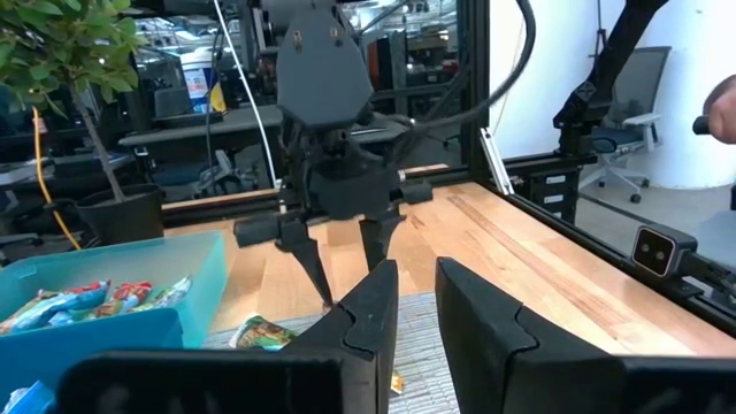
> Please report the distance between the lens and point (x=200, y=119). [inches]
about 42.1 in
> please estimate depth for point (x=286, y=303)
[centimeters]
about 43.8 cm
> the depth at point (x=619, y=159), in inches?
about 111.4 in
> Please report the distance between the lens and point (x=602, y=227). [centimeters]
about 225.1 cm
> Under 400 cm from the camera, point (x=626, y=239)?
yep
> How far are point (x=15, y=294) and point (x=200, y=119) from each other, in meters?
about 0.725 m
